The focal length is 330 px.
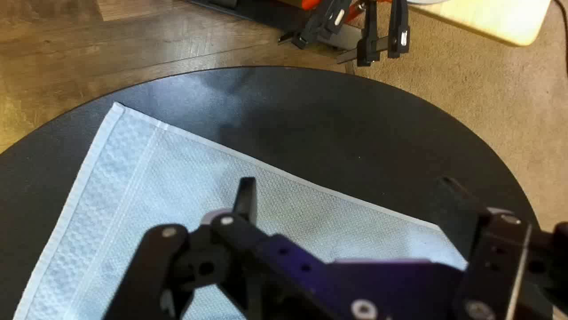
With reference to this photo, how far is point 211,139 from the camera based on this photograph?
407 millimetres

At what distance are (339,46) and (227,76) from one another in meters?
0.767

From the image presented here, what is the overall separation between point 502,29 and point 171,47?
0.867 meters

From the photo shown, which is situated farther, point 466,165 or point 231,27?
point 231,27

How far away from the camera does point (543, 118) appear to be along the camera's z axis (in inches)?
51.90

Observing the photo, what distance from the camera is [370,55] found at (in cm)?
47.7

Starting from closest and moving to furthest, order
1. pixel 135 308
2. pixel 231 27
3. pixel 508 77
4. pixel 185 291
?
pixel 135 308 → pixel 185 291 → pixel 231 27 → pixel 508 77

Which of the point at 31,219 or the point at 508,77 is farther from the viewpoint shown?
the point at 508,77

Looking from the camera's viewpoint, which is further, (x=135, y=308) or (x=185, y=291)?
(x=185, y=291)

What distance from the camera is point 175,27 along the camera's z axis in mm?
999

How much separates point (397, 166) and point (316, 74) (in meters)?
0.176

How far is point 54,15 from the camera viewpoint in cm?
92.6

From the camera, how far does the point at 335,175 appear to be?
1.484 ft

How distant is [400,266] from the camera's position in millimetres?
95

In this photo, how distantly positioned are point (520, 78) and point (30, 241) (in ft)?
5.102

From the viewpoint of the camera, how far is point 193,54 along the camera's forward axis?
40.36 inches

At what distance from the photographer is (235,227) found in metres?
0.112

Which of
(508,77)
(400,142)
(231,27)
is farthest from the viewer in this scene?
(508,77)

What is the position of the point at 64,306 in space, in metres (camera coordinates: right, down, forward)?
(-0.269, 0.178, 0.396)

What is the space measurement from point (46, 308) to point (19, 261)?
0.065 metres

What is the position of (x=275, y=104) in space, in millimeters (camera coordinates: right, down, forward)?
(-13, -72, 416)

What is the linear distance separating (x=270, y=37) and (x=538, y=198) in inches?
51.23

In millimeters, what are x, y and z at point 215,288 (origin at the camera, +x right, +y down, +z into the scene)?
(-95, 171, 437)
